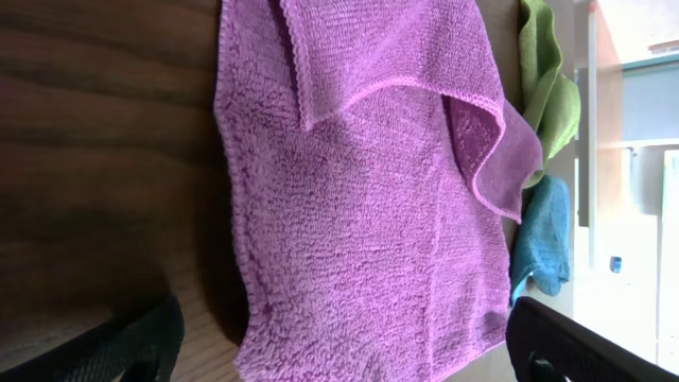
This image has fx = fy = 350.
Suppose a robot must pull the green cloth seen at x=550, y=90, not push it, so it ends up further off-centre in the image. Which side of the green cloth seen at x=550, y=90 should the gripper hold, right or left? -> right
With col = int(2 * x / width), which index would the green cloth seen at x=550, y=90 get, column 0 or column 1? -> column 1
